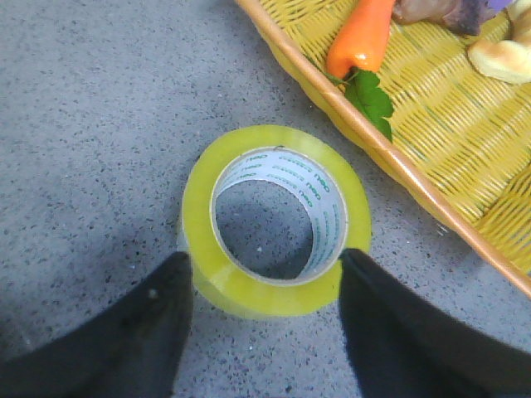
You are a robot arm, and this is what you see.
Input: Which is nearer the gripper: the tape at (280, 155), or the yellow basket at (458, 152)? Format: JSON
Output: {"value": "tape"}
